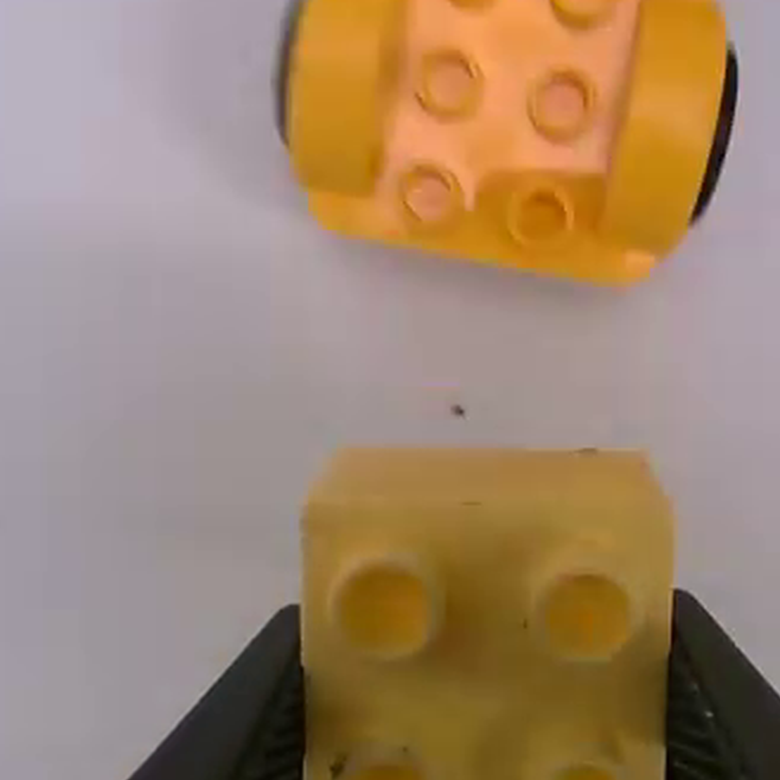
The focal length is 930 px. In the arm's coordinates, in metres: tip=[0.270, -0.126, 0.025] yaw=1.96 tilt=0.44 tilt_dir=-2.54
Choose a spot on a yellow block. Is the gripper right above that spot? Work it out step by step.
Yellow block: pixel (489, 650)
Going straight down, the gripper lands at: (485, 650)
Offset right in the image: about 0.003 m
Offset up in the image: about 0.006 m
Image right, in the arm's axes = (cos(yaw), sin(yaw)) = (cos(1.96), sin(1.96)) = (-0.379, 0.925)
Image up, in the arm's axes = (-sin(yaw), cos(yaw)) = (-0.925, -0.379)
Move = offset right * image right + offset up * image up = 0.003 * (-0.379, 0.925) + 0.006 * (-0.925, -0.379) = (-0.007, 0.001) m
Target = tip + move = (0.270, -0.126) + (-0.007, 0.001) = (0.263, -0.125) m
Distance to move = sqrt((-0.007)^2 + 0.001^2) = 0.007 m
Lined up (within 0.02 m)? 0.007 < 0.02, so yes
